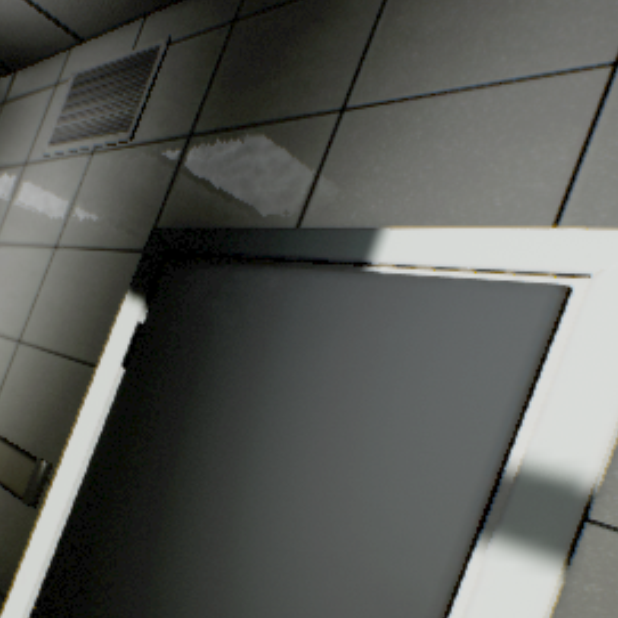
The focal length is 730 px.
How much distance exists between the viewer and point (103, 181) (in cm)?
336

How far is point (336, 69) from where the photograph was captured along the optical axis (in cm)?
251

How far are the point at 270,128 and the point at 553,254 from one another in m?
1.26

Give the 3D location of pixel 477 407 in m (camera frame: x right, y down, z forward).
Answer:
(0.35, 0.22, 1.62)

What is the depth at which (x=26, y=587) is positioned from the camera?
96.6 inches

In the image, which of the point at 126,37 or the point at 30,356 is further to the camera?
the point at 126,37

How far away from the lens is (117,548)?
7.25ft

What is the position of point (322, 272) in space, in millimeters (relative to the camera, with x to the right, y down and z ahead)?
(24, -87, 2114)

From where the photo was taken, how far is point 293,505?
183 centimetres

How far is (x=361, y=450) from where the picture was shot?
177 centimetres

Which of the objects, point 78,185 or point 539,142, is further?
point 78,185

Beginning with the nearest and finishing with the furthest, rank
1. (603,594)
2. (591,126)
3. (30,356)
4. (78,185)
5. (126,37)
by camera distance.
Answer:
(603,594) < (591,126) < (30,356) < (78,185) < (126,37)

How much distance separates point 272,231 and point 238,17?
1177 mm

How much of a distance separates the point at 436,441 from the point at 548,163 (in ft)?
2.24

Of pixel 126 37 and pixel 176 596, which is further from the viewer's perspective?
pixel 126 37

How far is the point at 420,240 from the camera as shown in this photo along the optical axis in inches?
75.9

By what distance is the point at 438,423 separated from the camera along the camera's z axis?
1.67 metres

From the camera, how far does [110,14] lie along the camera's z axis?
12.4 feet

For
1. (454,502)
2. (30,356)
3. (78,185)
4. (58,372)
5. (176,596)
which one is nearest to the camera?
(454,502)

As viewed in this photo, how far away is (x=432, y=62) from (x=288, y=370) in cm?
94

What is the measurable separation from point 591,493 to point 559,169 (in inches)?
29.6

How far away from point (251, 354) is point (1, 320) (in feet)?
6.53

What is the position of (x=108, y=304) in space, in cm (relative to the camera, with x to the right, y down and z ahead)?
(-82, -1, 291)
